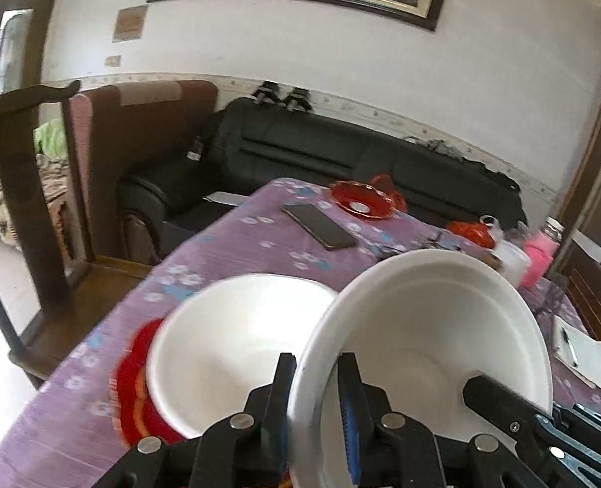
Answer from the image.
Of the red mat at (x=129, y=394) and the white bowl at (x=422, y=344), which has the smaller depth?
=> the white bowl
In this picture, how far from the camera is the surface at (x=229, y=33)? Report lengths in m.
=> 1.563 m
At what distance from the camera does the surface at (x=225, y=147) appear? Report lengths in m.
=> 1.579 m
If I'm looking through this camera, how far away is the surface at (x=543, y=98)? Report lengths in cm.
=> 128.0 cm
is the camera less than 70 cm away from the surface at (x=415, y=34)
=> no
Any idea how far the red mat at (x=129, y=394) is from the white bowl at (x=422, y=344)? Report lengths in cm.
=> 21.4 cm
